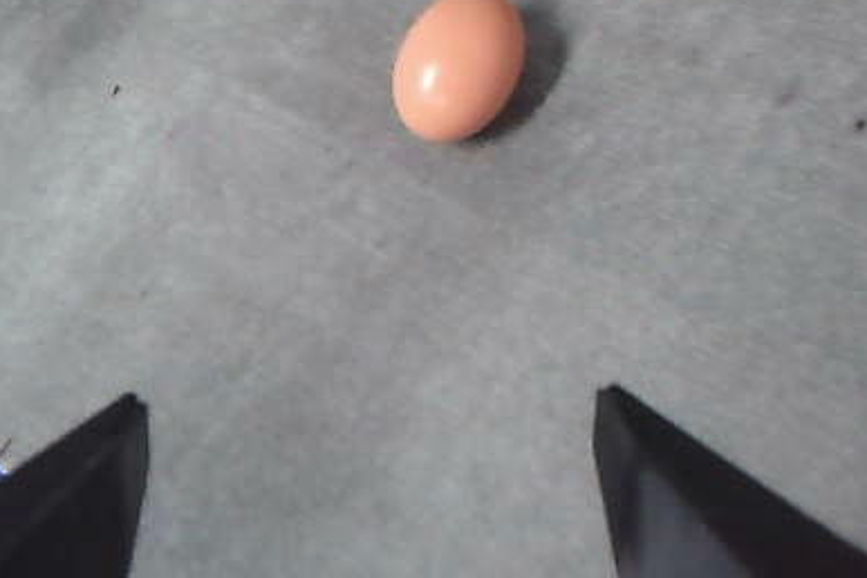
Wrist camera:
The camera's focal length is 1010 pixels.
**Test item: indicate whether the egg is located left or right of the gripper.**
Right for the egg.

